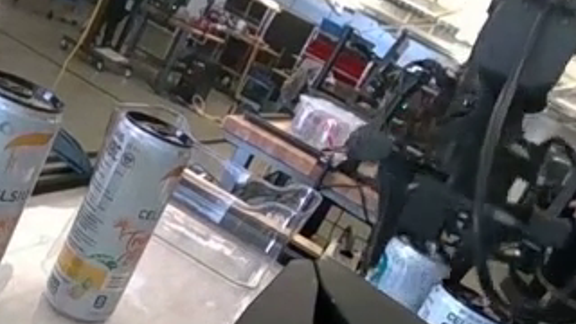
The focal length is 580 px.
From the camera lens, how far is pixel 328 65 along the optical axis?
444.0 centimetres

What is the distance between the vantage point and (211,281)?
611 mm

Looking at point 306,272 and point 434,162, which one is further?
point 434,162

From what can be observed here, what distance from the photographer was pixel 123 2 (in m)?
4.519

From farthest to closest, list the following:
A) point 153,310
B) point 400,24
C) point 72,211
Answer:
point 400,24 > point 72,211 > point 153,310

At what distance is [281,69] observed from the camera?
4.499 m

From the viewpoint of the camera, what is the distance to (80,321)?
0.432 metres

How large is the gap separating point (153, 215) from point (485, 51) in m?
0.261

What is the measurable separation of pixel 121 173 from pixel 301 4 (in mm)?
4363

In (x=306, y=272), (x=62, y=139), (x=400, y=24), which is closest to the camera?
(x=306, y=272)

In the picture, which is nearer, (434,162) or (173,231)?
(434,162)

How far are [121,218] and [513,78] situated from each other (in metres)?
0.288

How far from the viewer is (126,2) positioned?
452.0 centimetres

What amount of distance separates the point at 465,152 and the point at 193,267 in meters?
0.322

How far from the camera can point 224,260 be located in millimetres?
676

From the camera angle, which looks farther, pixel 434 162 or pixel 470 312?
pixel 434 162

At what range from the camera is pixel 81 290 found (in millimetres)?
426

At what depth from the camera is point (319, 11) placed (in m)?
4.581

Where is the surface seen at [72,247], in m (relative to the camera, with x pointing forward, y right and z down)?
(0.425, -0.160, 0.064)

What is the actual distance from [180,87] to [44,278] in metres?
4.209

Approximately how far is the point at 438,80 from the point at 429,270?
0.149 m

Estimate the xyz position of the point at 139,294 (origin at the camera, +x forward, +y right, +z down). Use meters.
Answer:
(0.515, -0.134, 0.119)

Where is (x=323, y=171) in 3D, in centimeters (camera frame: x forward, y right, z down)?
(180.9, 10.6, 3.2)
